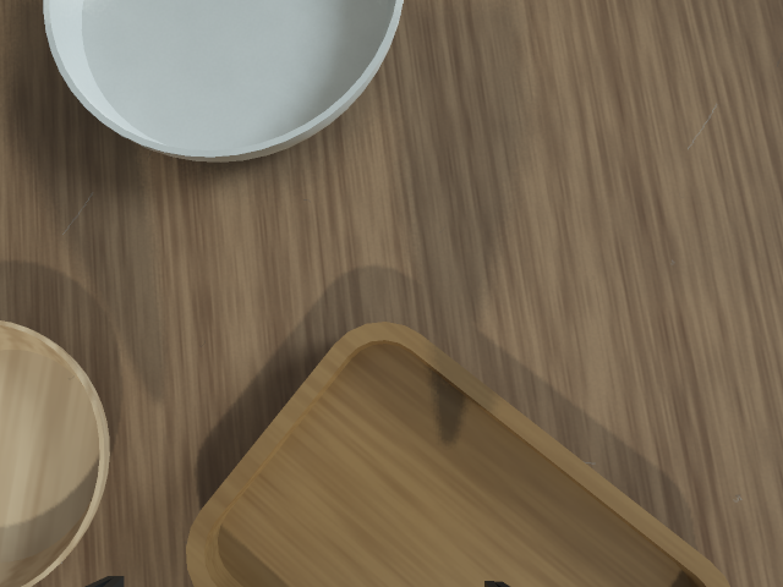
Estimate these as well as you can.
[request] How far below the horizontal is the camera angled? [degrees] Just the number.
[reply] 81
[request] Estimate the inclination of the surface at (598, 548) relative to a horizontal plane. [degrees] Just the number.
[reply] 0
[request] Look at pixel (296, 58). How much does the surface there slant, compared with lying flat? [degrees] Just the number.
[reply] 0
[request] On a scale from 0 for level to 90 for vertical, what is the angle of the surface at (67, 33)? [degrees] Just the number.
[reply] 73
